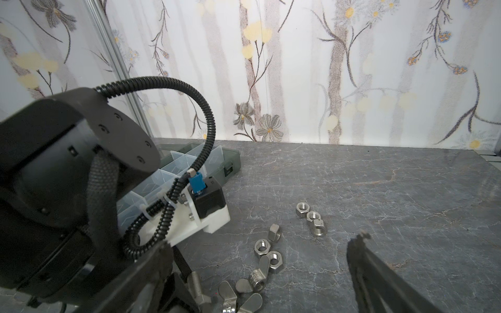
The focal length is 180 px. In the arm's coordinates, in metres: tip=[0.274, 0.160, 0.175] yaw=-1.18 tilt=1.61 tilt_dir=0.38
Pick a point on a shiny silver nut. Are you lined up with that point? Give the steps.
Shiny silver nut: pixel (303, 206)
Where the gripper would land if it went straight down: below the image
Offset right in the image ≈ 0.069 m
Offset up in the image ≈ 0.202 m
Image right, in the arm's axes = (cos(yaw), sin(yaw)) = (cos(-1.18), sin(-1.18)) = (0.381, -0.925)
Image up, in the arm's axes = (-sin(yaw), cos(yaw)) = (0.925, 0.381)
Move = offset right × image right + offset up × image up = 0.069 × (0.381, -0.925) + 0.202 × (0.925, 0.381) = (0.213, 0.013) m
New position = tip + move = (0.274, 0.160) + (0.213, 0.013) = (0.487, 0.173) m
Length of the move = √(0.213² + 0.013²) = 0.213 m
Lined up (within 0.02 m)? 0.213 ≥ 0.02, so no
